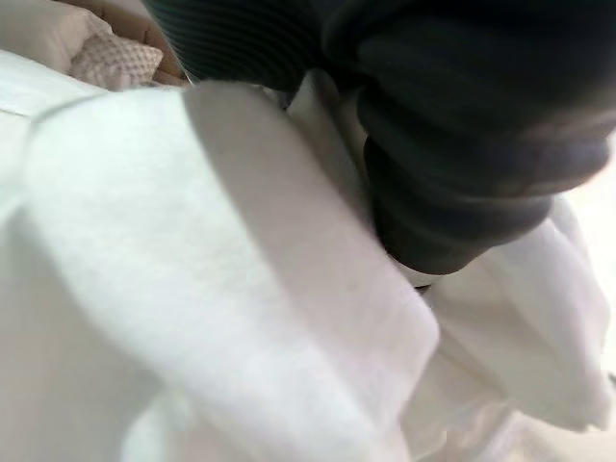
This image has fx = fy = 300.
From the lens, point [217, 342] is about 6 cm away.
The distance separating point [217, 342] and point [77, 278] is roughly 4 cm.
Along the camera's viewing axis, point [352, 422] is 6 cm out.
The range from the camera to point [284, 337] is 7 cm.
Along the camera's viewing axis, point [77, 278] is 7 cm out.
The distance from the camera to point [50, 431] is 9 cm.
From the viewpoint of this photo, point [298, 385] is 6 cm away.
